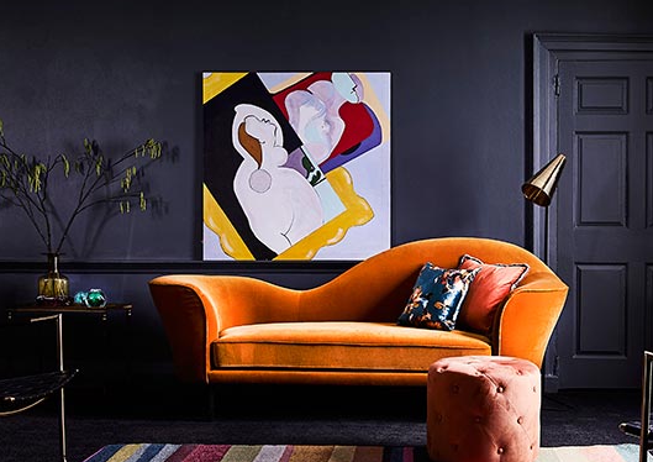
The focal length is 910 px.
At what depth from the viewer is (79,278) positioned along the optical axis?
5820mm

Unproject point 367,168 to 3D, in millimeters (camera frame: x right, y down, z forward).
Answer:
(254, -385, 5639)

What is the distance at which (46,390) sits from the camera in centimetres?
336

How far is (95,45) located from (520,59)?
2669 millimetres

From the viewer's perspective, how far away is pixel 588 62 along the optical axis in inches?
220

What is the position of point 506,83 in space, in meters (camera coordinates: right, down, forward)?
(1.12, -0.92, 5.65)

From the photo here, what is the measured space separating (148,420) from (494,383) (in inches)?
77.4

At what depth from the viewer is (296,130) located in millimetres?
5660

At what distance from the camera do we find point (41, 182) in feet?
19.1

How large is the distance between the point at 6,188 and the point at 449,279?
115 inches

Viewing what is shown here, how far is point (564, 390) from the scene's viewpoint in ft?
18.2

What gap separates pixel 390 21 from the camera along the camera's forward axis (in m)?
5.70

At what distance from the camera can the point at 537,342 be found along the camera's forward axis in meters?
4.51

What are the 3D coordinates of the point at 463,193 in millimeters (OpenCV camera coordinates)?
(856, -235, 5645)

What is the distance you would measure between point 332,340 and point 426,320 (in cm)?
54

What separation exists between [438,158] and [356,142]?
20.7 inches

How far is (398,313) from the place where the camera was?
528 cm

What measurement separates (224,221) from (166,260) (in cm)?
45
